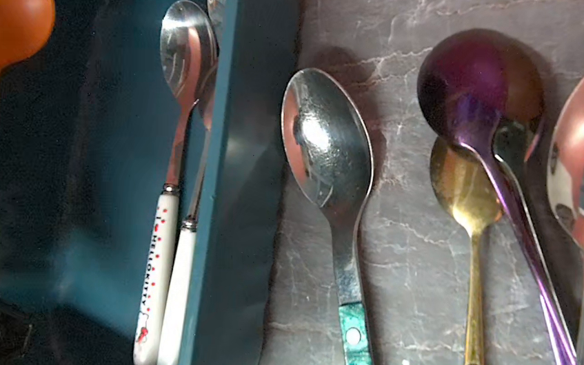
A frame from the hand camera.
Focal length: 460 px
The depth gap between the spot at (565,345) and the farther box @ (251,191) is 47 millimeters.
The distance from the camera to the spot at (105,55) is 309 millimeters.
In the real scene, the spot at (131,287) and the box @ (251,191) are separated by 108 millimeters, point to point.
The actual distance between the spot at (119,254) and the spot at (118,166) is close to 47 millimeters.
